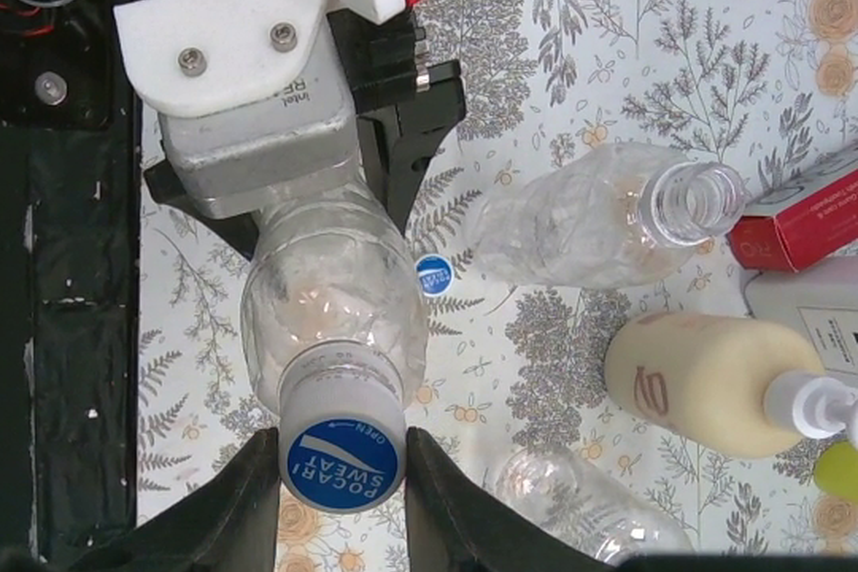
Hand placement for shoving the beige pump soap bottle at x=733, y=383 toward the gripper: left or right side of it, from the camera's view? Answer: Right.
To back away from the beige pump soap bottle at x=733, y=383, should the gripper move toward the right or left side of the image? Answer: Left.
